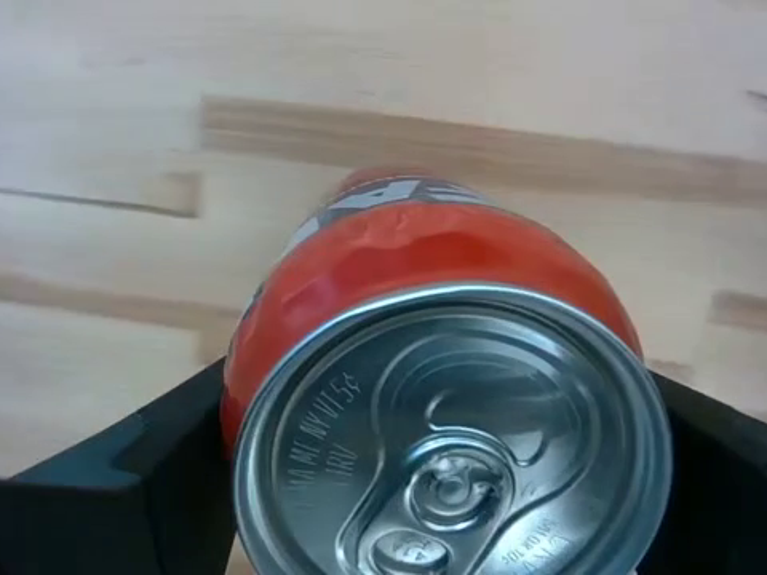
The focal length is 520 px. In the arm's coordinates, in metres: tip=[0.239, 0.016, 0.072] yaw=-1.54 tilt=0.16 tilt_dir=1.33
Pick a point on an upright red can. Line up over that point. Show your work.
Upright red can: pixel (448, 440)
Where the gripper would land: (426, 376)
Gap right in the picture ≈ 0.005 m
Gap up in the picture ≈ 0.013 m (measured parallel to the ground, though from here the point appears below the landing spot)
Picture right, in the arm's axes = (cos(yaw), sin(yaw)) = (cos(-1.54), sin(-1.54)) = (0.031, -1.000)
Picture up, in the arm's axes = (-sin(yaw), cos(yaw)) = (1.000, 0.031)
Move = gap right * picture right + gap up * picture up = 0.005 * (0.031, -1.000) + 0.013 * (1.000, 0.031) = (0.013, -0.005) m
Goal = tip + move = (0.239, 0.016) + (0.013, -0.005) = (0.252, 0.011) m
Distance to move = sqrt(0.013^2 + (-0.005)^2) = 0.014 m
Already lined up (within 0.02 m)? 0.014 < 0.02, so yes
